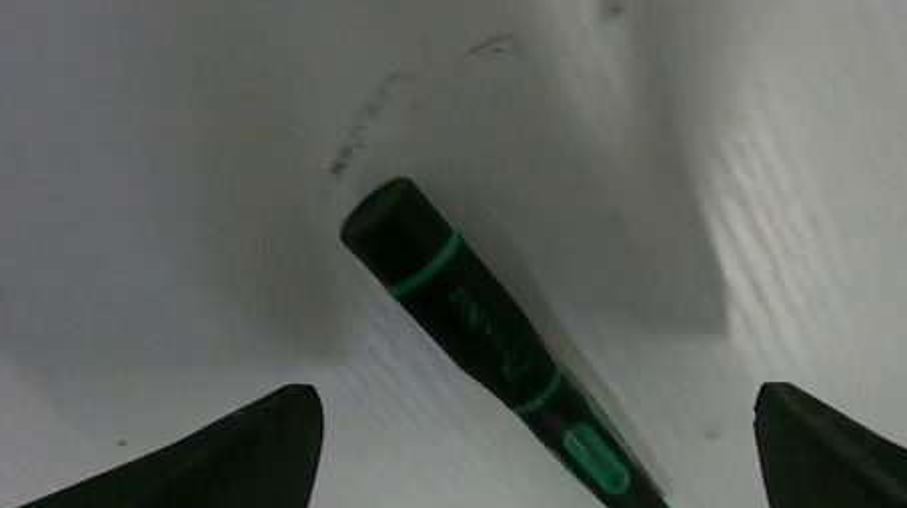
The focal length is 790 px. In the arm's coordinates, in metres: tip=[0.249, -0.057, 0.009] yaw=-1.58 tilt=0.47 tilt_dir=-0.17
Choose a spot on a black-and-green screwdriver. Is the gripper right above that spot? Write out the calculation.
Black-and-green screwdriver: pixel (501, 353)
Going straight down, the gripper lands at: (534, 390)
Gap right in the image ≈ -0.006 m
Gap up in the image ≈ 0.009 m
Image right, in the arm's axes = (cos(yaw), sin(yaw)) = (cos(-1.58), sin(-1.58)) = (-0.009, -1.000)
Image up, in the arm's axes = (-sin(yaw), cos(yaw)) = (1.000, -0.009)
Move = gap right × image right + gap up × image up = -0.006 × (-0.009, -1.000) + 0.009 × (1.000, -0.009) = (0.009, 0.006) m
Goal = tip + move = (0.249, -0.057) + (0.009, 0.006) = (0.258, -0.051) m
Length of the move = √(0.009² + 0.006²) = 0.011 m
Lined up (within 0.02 m)? 0.011 < 0.02, so yes
